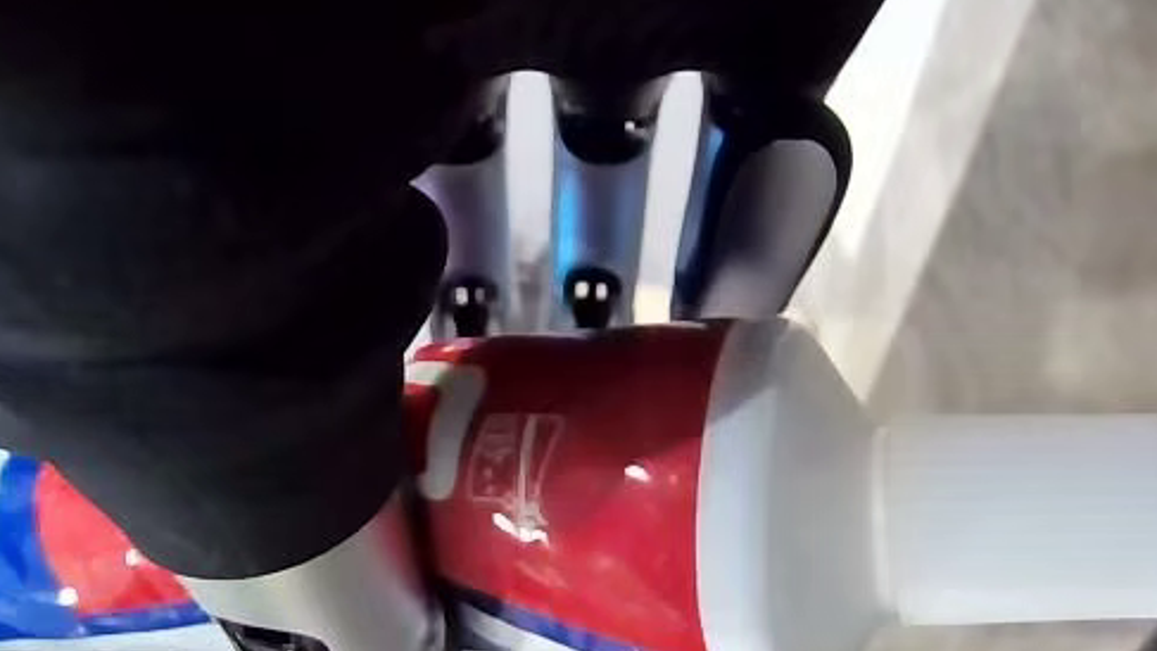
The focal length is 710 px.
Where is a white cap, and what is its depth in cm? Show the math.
Location: (1013, 516)
Edges: (1026, 417), (1031, 622)
Size in the image = sqrt((1031 - 1026)^2 + (622 - 417)^2) = 205 px
Real size ≈ 2.3 cm
Depth = focal length * real size / size in the image = 710 * 2.3 / 205 = 8.0 cm
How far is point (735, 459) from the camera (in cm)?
7.0
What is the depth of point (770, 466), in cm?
7.0
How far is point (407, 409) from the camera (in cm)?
8.8
